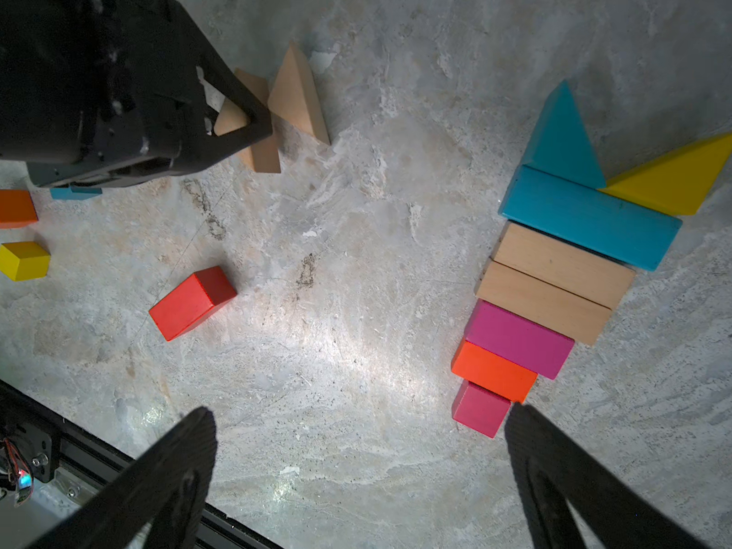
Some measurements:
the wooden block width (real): 2.4 cm.
